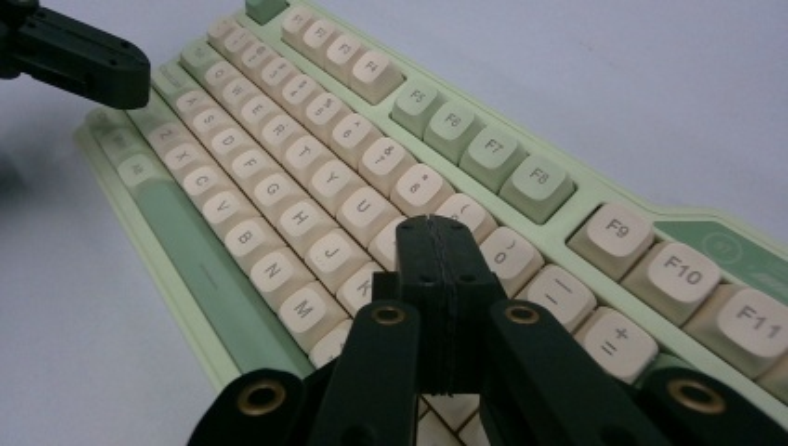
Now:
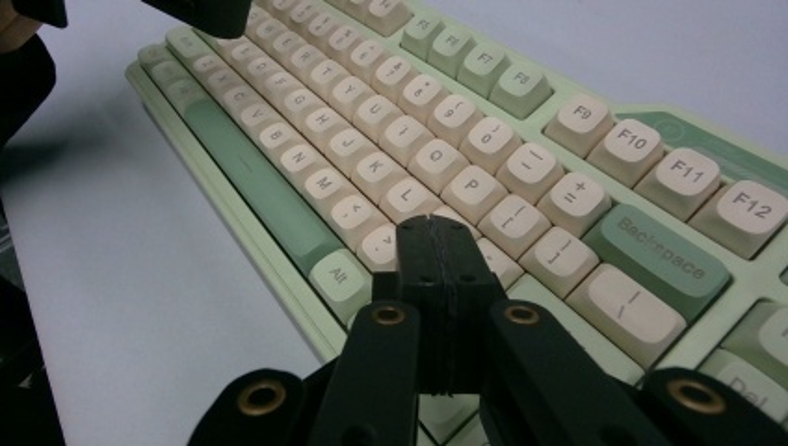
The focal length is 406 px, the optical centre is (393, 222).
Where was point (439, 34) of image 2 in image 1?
[437, 110]
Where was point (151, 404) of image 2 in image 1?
out of view
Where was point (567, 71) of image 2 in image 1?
[582, 138]
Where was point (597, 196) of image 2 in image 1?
[644, 349]
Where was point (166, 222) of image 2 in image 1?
[121, 327]
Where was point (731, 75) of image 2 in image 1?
[771, 146]
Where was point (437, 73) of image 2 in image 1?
[435, 155]
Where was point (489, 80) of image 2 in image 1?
[500, 174]
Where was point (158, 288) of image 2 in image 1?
[110, 421]
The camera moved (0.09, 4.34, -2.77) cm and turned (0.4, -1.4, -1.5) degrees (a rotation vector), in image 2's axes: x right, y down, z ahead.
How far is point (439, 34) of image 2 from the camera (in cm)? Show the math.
Same point in image 1: (437, 110)
Lens distortion: small
Corrected for the turn = (437, 110) rotated by (-0.4, 1.4, 1.5) degrees = (450, 114)
Parallax in y = 114 - 34 = 80 px
Pixels from centre = 114 - 222 = -108 px
Depth = (focal length * move down - pixels from centre * move ahead) / parallax = (406 * 4.34 - (-108) * (-2.77)) / 80 = (1762.04 - 299.16) / 80 = 1462.88 / 80 = 18.3 cm
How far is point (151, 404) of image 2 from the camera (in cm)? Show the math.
Same point in image 1: out of view, so can't triangulate
Depth by eye ~ 15.4 cm
